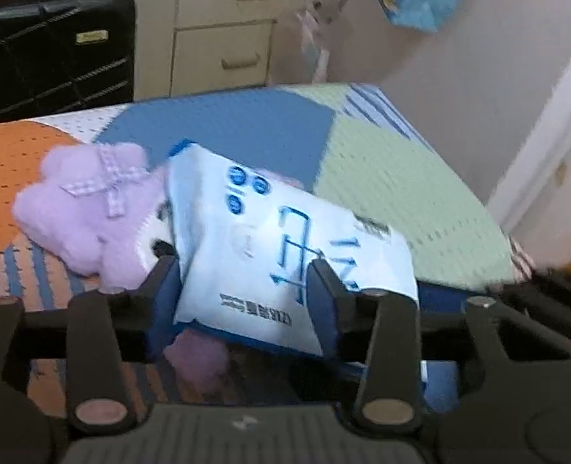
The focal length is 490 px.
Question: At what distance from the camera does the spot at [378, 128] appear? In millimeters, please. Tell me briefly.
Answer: Looking through the camera, the spot at [378, 128] is about 318 mm away.

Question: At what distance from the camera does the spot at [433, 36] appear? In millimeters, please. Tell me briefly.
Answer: Looking through the camera, the spot at [433, 36] is about 791 mm away.

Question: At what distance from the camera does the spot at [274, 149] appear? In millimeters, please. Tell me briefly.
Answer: Looking through the camera, the spot at [274, 149] is about 278 mm away.

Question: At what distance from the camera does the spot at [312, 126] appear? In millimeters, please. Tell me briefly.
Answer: Looking through the camera, the spot at [312, 126] is about 300 mm away.

